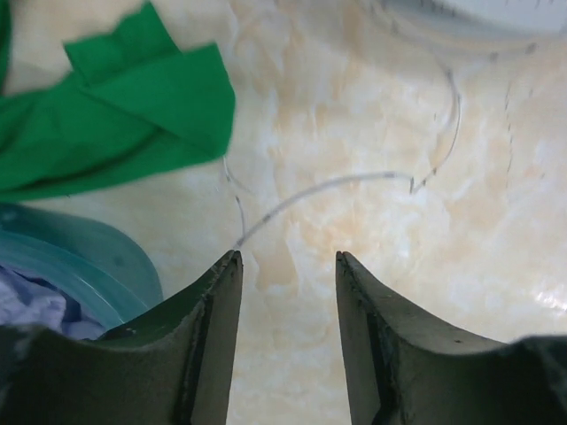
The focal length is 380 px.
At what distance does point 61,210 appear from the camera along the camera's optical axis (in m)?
0.255

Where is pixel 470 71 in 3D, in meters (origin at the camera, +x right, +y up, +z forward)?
(0.098, 0.074, 0.198)

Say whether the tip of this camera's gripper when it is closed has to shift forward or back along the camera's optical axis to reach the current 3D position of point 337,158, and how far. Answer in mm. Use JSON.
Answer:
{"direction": "forward", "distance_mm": 75}

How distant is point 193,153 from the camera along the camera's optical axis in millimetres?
206

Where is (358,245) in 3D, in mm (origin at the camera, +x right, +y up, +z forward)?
(48, -21, 245)

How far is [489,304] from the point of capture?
25.1 cm

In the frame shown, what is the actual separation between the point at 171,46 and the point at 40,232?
151 millimetres

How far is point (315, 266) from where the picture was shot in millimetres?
254

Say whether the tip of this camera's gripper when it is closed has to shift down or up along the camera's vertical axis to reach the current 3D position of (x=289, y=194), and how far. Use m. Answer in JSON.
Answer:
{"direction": "up", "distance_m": 0.031}

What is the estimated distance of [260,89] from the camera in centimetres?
21.4

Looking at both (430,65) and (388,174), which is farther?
(388,174)

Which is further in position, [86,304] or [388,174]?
[388,174]

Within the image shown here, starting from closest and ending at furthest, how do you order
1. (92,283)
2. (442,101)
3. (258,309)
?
(92,283), (442,101), (258,309)

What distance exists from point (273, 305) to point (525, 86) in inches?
7.98

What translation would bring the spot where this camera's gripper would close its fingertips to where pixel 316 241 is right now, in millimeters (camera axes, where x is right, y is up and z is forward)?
(19, 1, 98)

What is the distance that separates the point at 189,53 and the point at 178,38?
38 millimetres

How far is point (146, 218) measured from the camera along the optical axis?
10.03 inches

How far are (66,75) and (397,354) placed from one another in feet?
0.782

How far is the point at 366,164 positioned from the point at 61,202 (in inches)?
7.81

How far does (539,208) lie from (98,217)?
27.8cm

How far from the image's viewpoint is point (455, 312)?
0.256 m

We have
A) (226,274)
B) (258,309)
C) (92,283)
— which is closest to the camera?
(226,274)

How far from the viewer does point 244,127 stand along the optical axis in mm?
224

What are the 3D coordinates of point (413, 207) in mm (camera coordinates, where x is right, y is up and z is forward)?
(79, 3, 231)

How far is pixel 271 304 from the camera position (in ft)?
0.888

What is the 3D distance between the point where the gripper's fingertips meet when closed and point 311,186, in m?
0.092

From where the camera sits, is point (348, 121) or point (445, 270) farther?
point (445, 270)
